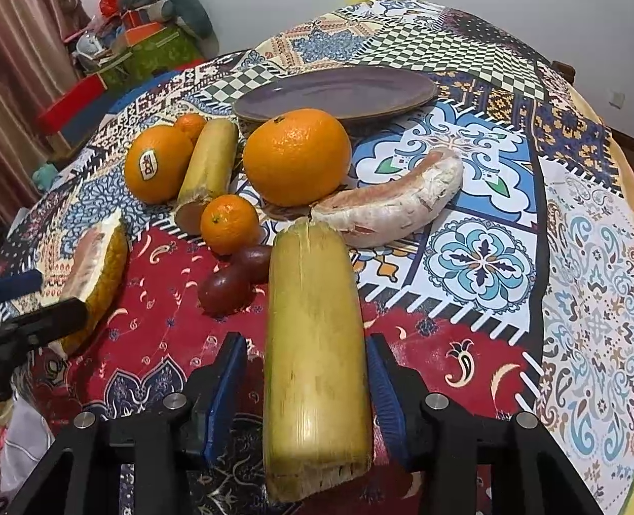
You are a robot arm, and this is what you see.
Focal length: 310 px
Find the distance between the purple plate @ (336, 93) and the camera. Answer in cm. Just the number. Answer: 29.2
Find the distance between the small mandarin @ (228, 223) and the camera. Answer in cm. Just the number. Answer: 16.1
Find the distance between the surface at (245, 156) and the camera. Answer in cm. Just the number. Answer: 18.1
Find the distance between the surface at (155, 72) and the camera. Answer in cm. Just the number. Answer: 100.6
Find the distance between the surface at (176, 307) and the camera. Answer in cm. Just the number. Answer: 15.3
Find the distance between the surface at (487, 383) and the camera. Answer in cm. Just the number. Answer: 10.5
